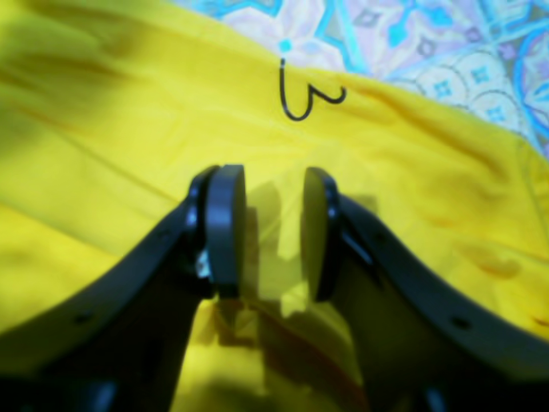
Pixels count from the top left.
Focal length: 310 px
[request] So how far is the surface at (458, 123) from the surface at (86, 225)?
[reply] roughly 0.183 m
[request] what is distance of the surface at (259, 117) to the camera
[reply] roughly 0.158 m
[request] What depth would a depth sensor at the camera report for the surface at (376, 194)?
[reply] roughly 0.154 m
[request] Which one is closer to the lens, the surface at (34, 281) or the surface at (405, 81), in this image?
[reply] the surface at (34, 281)
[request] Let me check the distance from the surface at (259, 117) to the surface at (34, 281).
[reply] roughly 0.129 m
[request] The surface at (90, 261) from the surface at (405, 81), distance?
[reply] roughly 0.204 m
